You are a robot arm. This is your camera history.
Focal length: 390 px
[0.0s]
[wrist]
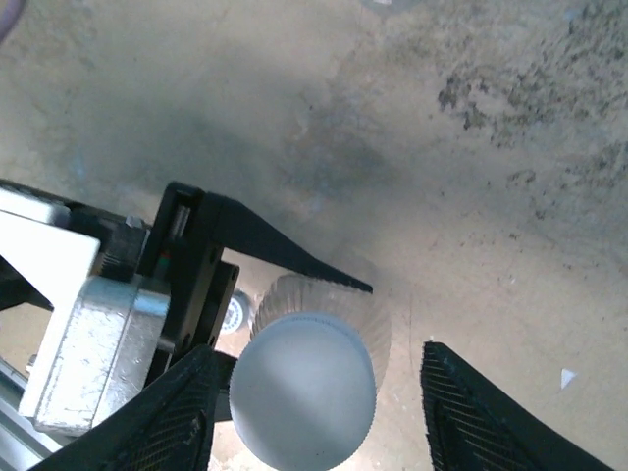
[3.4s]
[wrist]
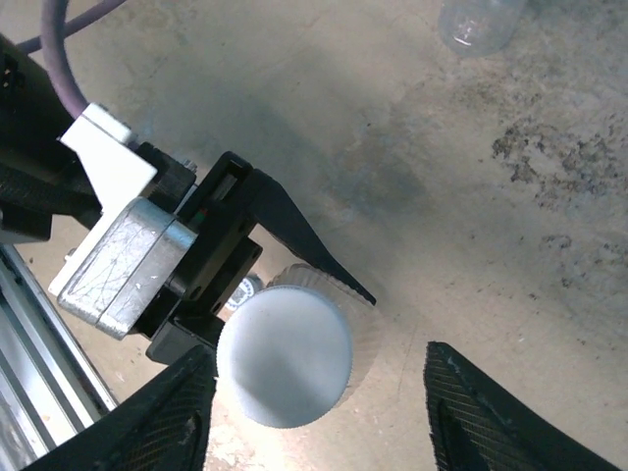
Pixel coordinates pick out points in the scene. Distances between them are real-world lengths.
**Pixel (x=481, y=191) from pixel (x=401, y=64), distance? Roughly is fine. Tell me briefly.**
Looks like 0.14 m.

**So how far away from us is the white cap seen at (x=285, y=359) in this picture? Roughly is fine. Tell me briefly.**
Somewhere near 0.11 m.

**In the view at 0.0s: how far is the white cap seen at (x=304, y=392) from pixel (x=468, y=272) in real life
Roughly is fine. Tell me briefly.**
approx 0.23 m

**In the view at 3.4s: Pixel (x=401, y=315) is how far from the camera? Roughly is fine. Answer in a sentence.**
I'd say 0.30 m.

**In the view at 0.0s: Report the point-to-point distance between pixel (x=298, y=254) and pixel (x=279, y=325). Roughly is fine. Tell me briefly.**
Close to 0.07 m.

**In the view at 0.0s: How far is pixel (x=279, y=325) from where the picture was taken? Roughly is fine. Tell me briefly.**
Depth: 0.10 m.

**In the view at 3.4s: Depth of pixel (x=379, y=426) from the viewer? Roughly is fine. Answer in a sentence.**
That's 0.29 m.

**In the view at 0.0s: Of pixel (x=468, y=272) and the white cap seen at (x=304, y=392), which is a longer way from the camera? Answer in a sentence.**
Pixel (x=468, y=272), it's more distant.

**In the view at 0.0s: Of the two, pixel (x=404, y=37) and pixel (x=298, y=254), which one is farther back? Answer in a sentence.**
The farther one is pixel (x=404, y=37).

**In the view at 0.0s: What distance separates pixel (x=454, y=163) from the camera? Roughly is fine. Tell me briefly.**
Estimated at 0.31 m.

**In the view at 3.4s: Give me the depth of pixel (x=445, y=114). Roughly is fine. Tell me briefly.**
Estimated at 0.33 m.

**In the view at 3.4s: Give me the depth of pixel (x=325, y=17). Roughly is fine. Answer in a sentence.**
It's roughly 0.37 m from the lens.

